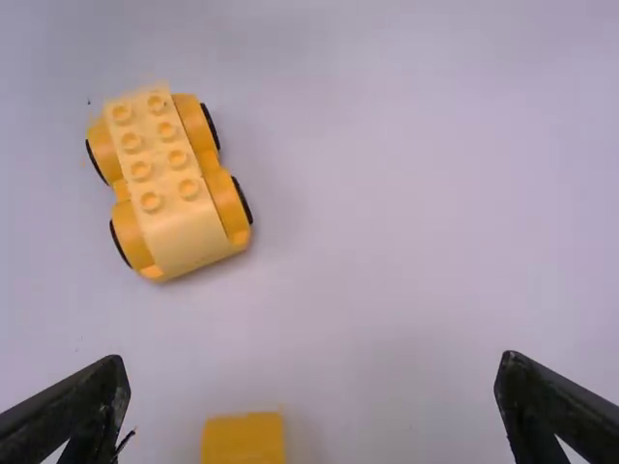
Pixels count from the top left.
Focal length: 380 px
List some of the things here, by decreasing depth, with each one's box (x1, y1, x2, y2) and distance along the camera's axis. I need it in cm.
1. yellow block: [87, 84, 251, 281], 15.7 cm
2. yellow block: [201, 413, 285, 464], 14.5 cm

